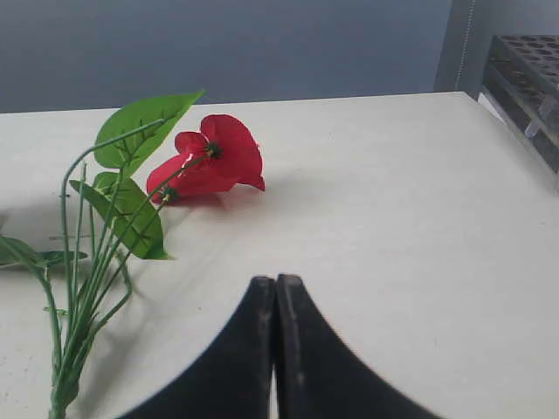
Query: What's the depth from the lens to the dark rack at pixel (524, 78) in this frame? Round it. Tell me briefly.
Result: 52 cm from the camera.
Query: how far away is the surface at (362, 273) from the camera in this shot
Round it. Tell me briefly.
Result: Looks like 36 cm.
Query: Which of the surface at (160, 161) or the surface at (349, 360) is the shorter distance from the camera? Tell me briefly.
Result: The surface at (349, 360) sits closer.
